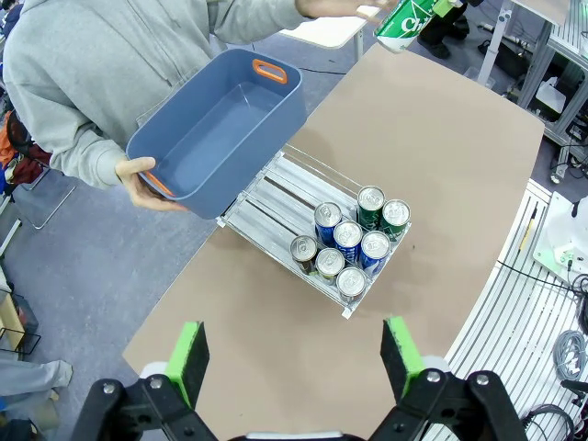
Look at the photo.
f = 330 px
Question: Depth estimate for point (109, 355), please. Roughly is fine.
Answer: 159 cm

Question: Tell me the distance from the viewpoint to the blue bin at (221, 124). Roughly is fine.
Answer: 64 cm

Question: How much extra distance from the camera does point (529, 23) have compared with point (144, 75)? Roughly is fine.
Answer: 146 cm

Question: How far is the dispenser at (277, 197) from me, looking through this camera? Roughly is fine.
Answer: 78 cm

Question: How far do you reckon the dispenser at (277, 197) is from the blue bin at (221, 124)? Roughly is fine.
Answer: 23 cm

